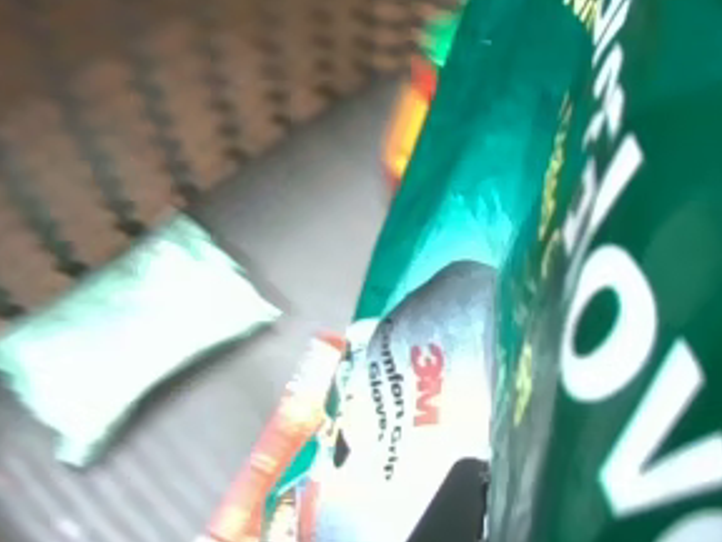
1. Let me check the distance from the point at [277, 16] to the point at [319, 309]. Give it in cm. A rough figure will do.
17 centimetres.
2. need distance the point at [214, 204] to the point at [304, 422]
Give it in cm. A rough figure will do.
14 centimetres.
3. depth of the point at [277, 16]
Give it in cm. A rough figure will do.
43 centimetres.
4. Tell me the distance between the camera and the point at [71, 485]. Give it in cm. A rough figure will do.
46 centimetres.
5. Tell me the distance between the camera and the point at [304, 422]. Give it in cm. A rough figure will do.
46 centimetres.
